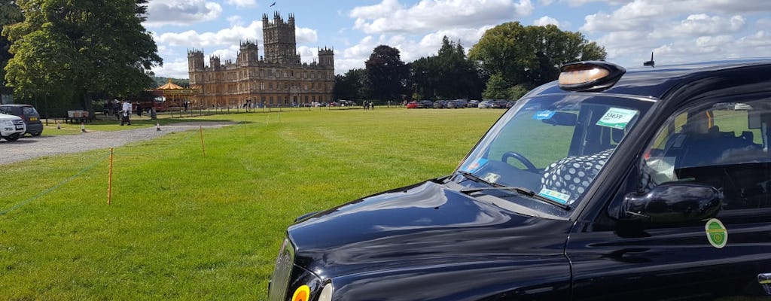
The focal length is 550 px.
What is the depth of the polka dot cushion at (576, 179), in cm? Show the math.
Edge pixels: (609, 148), (567, 204)
Actual span ≈ 36.0 cm
Span in the image = √((609 − 567)² + (204 − 148)²) = 70 px
Distance = focal length × actual span ÷ span in the image = 550 × 36.0 ÷ 70 = 282.9 cm
